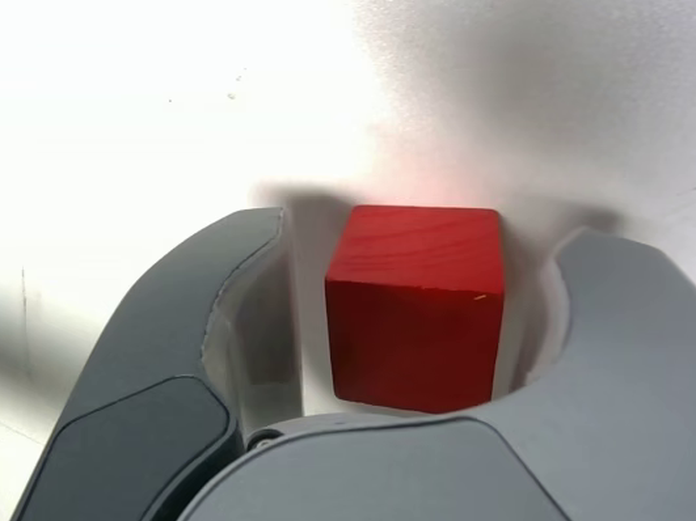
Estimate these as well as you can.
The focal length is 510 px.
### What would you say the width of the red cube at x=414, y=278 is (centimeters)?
Best guess: 3.9 cm.

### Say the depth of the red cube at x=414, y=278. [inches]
The depth is 4.5 in.

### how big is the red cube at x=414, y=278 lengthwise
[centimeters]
Probably 5.4 cm.

